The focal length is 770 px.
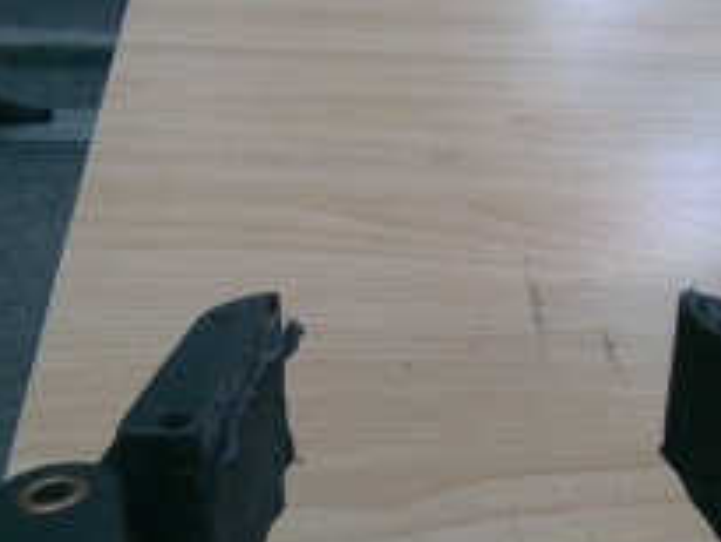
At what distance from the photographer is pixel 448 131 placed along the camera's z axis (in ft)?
0.999

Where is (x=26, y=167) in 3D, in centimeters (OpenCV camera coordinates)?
(-50.9, -15.8, 119.9)

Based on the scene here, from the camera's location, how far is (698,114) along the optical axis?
326mm

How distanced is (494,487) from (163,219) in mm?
140

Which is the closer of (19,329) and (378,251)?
(378,251)

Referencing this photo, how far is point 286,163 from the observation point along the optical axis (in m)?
0.284

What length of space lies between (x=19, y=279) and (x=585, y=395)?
0.977 m

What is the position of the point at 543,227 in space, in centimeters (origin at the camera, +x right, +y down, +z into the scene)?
(6.5, -1.6, 27.0)

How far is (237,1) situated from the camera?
1.190ft

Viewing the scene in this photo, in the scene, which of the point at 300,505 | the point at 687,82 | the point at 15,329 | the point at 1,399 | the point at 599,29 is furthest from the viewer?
the point at 15,329

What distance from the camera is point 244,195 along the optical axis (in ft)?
0.888

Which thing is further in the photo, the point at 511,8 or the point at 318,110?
the point at 511,8

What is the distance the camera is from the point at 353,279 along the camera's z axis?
247 mm

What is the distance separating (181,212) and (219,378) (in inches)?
7.53

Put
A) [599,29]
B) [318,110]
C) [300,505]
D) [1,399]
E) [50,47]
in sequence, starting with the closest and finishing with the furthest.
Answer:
1. [300,505]
2. [318,110]
3. [599,29]
4. [1,399]
5. [50,47]

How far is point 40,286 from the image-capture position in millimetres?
1038

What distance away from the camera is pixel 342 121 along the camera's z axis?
0.305m

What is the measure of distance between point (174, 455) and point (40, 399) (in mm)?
156

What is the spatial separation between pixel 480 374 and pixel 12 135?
3.952ft

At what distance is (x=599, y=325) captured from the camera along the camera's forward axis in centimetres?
23.9

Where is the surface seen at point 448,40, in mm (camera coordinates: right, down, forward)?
(41, -105, 352)

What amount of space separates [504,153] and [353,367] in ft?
0.395

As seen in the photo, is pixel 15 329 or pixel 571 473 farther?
pixel 15 329
